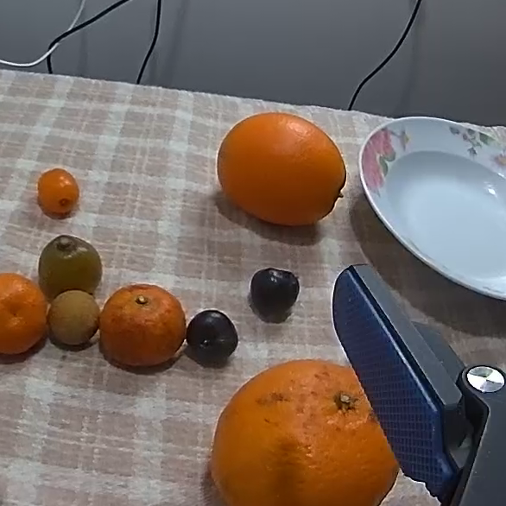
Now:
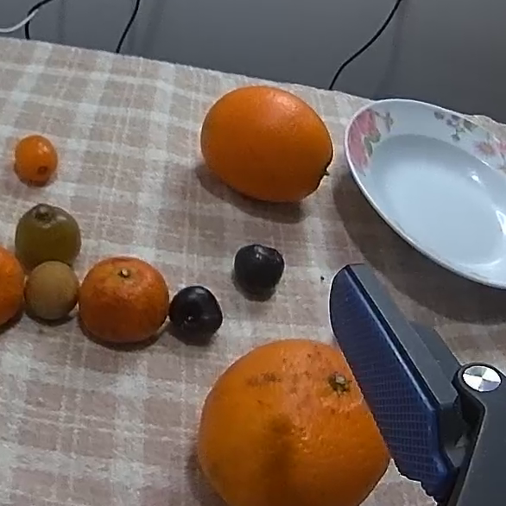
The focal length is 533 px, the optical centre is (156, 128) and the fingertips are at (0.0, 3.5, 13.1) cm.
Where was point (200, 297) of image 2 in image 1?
[216, 320]
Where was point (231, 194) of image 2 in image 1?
[249, 220]
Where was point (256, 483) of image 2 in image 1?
[265, 497]
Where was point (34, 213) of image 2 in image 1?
[55, 244]
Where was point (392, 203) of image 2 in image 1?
[407, 221]
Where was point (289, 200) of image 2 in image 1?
[305, 223]
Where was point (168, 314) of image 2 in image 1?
[185, 338]
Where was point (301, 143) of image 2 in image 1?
[314, 167]
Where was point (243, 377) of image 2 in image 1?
[254, 396]
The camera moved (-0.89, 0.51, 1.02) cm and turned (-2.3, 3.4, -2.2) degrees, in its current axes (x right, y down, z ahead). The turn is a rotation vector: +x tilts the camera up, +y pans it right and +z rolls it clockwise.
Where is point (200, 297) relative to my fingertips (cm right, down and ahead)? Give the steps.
Same point in image 1: (216, 320)
Lens distortion: significant, but it mostly cancels in the depth
With the camera's turn undone = (216, 320) rotated by (2.3, -3.4, 2.2) degrees = (177, 297)
Shift in x = 177 - 200 = -23 px
Pixels from centre = 177 - 156 = 21 px
Depth = (focal length * move right - pixels from centre * move ahead) / shift = (533 * (-0.89) - 21 * 1.02) / (-23) = (-474.37 - 21.42) / (-23) = -495.79 / (-23) = 21.6 cm
Right of the camera ~ 1.8 cm
Down from the camera ~ 7.0 cm
Offset = (right, down, depth) - fingertips = (1.8, 7.0, 21.6) - (0.0, 3.5, 13.1) = (1.8, 3.5, 8.5) cm
Is that point where the fingertips would close? no
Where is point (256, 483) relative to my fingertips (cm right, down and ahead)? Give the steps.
Same point in image 1: (265, 497)
Lens distortion: significant, but it mostly cancels in the depth
With the camera's turn undone = (265, 497) rotated by (2.3, -3.4, 2.2) degrees = (217, 466)
Shift in x = 217 - 256 = -39 px
Pixels from centre = 217 - 156 = 61 px
Depth = (focal length * move right - pixels from centre * move ahead) / shift = (533 * (-0.89) - 61 * 1.02) / (-39) = (-474.37 - 62.22) / (-39) = -536.59 / (-39) = 13.8 cm
Right of the camera ~ 3.1 cm
Down from the camera ~ 11.1 cm
Offset = (right, down, depth) - fingertips = (3.1, 11.1, 13.8) - (0.0, 3.5, 13.1) = (3.1, 7.6, 0.7) cm
Is that point where the fingertips would close? no
